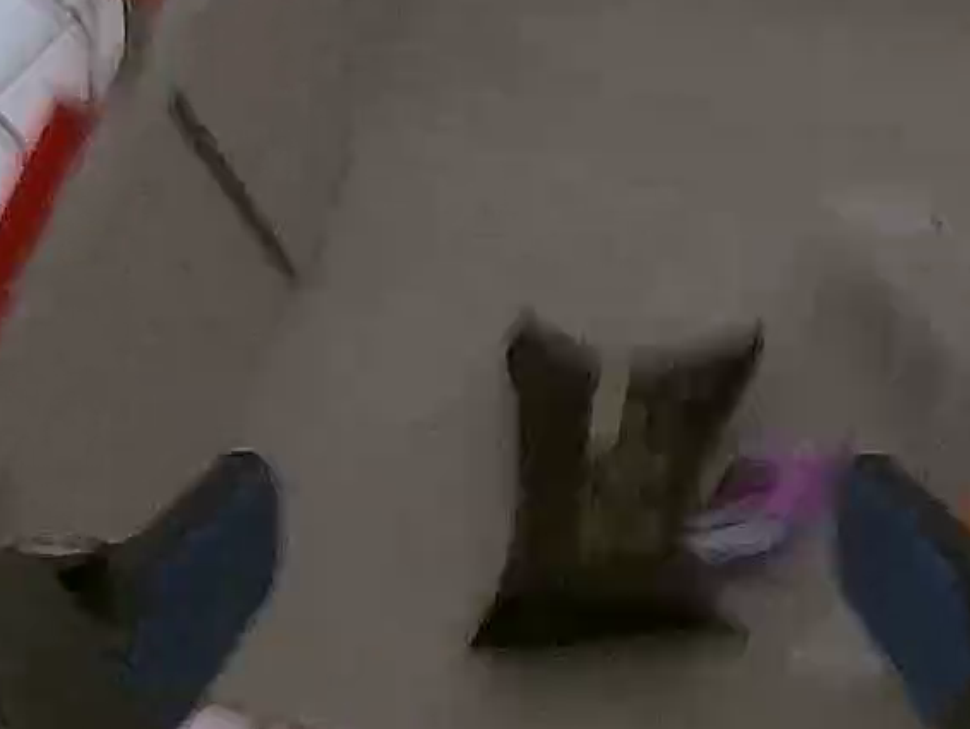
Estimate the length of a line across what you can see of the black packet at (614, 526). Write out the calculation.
Actual size ≈ 5.7 cm
Endpoints: (601, 643), (633, 360)
Size in pixels = sqrt((633 - 601)^2 + (643 - 360)^2) = 285 px
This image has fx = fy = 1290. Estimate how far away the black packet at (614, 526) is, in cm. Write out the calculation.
Distance = focal length * actual size / size in pixels = 1290 * 5.7 / 285 = 25.8 cm
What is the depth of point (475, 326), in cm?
30.0
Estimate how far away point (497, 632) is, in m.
0.246
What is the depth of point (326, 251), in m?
0.317
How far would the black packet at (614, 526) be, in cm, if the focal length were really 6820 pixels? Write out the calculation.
Distance = focal length * actual size / size in pixels = 6820 * 5.7 / 285 = 136.4 cm
